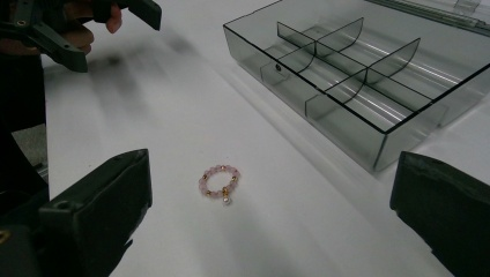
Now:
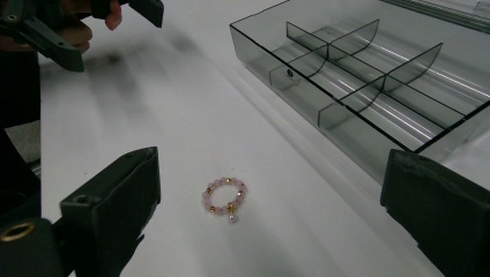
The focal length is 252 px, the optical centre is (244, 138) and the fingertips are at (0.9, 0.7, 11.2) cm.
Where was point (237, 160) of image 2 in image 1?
[231, 150]
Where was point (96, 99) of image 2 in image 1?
[98, 99]
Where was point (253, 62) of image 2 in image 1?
[247, 61]
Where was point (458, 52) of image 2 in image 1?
[436, 47]
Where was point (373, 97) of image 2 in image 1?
[357, 89]
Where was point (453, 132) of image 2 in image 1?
[421, 114]
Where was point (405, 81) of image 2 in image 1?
[387, 74]
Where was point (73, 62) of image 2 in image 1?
[78, 64]
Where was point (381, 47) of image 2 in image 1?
[367, 44]
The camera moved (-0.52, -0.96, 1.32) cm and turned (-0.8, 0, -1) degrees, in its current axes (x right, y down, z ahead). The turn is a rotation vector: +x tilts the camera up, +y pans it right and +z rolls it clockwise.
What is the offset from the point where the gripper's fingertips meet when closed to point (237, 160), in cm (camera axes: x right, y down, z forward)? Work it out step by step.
Same point in image 1: (231, 150)
Lens distortion: small
Without the rotation = (231, 150) rotated by (0.8, 0, 1) degrees = (231, 146)
Parallax in y = 146 − 160 = -14 px
Pixels from centre = 146 − 138 = 8 px
Depth = (focal length × move down − pixels from centre × move ahead) ÷ parallax = (252 × (-0.96) − 8 × 1.32) ÷ (-14) = (-241.92 − 10.56) ÷ (-14) = -252.48 ÷ (-14) = 18.0 cm
Right of the camera = (x − centre x) × depth ÷ focal length = (237 − 244) × 18.0 ÷ 252 = -0.5 cm
Down from the camera = (y − centre y) × depth ÷ focal length = (160 − 138) × 18.0 ÷ 252 = 1.6 cm
From the fingertips = (right, down, depth) − fingertips = (-0.5, 1.6, 18.0) − (0.9, 0.7, 11.2) = (-1.4, 0.9, 6.8) cm
Is that point where the fingertips would close? no
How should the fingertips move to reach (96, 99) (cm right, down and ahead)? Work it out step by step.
Same point in image 1: (98, 99)
Lens distortion: small
Without the rotation = (98, 99) rotated by (0.8, 0, 1) degrees = (98, 93)
Parallax in y = 93 − 99 = -6 px, too small to triangulate
Depth ≈ 26.5 cm
Right of the camera = (x − centre x) × depth ÷ focal length = (96 − 244) × 26.5 ÷ 252 = -15.6 cm
Down from the camera = (y − centre y) × depth ÷ focal length = (99 − 138) × 26.5 ÷ 252 = -4.1 cm
From the fingertips = (right, down, depth) − fingertips = (-15.6, -4.1, 26.5) − (0.9, 0.7, 11.2) = (-16.5, -4.8, 15.3) cm
Is that point where the fingertips would close? no
